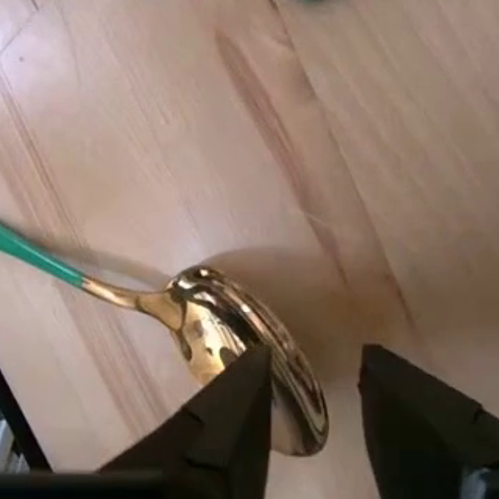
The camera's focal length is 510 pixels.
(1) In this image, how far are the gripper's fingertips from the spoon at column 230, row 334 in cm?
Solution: 2.6
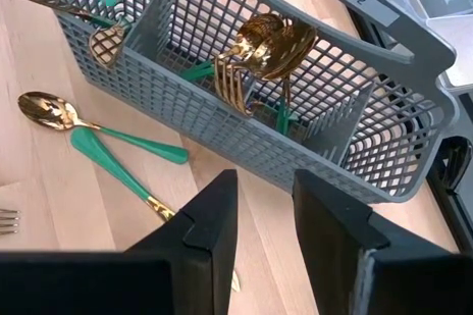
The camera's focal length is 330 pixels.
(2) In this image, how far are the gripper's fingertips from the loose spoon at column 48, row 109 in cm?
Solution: 29.5
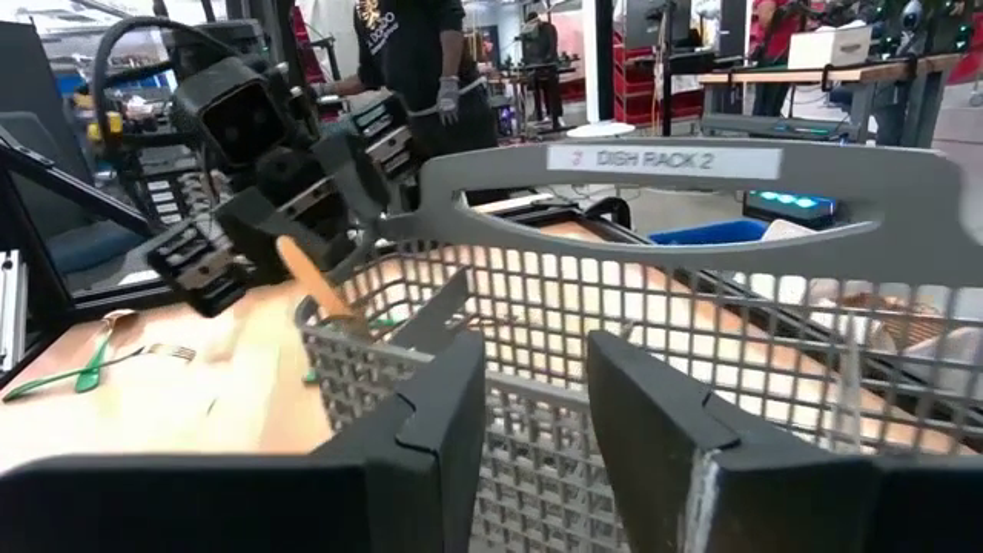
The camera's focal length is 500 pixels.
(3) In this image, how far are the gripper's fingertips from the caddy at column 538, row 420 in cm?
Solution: 9.9
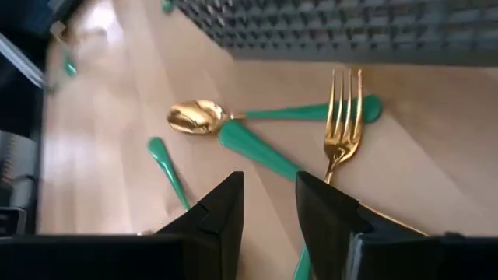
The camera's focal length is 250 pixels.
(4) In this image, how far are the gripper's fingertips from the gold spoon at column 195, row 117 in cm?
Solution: 13.0
